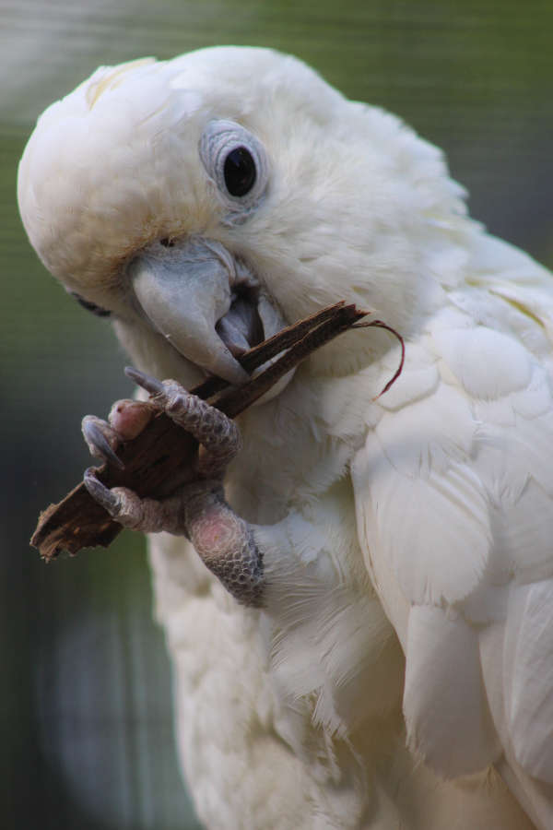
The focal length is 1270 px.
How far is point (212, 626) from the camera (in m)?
0.310
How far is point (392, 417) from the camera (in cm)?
26.0
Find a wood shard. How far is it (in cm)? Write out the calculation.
Pixel: (174, 440)
Edge pixels: (39, 548), (354, 307)
Span in the image = √((354 − 39)² + (548 − 307)²) = 397 px
Physical span ≈ 7.8 cm
Distance from the camera = focal length × physical span / span in the image = 1270 × 7.8 / 397 = 25.0 cm
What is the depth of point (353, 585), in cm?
26.5
